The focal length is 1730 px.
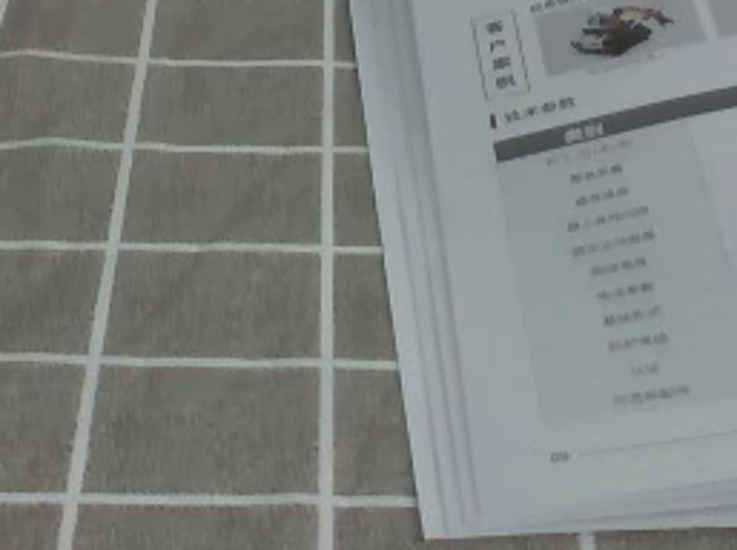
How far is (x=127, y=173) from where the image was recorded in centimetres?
43.2

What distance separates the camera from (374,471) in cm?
35.4

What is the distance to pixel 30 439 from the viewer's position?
1.180 ft

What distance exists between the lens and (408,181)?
0.432 meters

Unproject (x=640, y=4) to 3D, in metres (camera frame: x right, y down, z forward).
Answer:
(0.072, -0.072, 0.465)

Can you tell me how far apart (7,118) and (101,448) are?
126 millimetres

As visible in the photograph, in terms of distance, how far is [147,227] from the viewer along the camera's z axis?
416 millimetres

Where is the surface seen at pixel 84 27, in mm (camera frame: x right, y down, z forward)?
(-80, -70, 485)

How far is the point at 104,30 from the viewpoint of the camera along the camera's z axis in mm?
484

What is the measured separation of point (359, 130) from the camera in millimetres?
450

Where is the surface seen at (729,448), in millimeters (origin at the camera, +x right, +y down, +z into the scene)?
(73, 35, 353)

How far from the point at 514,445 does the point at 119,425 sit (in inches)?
3.28

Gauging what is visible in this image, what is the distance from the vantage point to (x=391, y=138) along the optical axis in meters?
0.446

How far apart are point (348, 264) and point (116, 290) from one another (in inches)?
2.15

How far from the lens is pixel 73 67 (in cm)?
46.9

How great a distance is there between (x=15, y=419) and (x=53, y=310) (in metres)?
0.036

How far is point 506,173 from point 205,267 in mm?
80

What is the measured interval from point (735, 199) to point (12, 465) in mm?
175
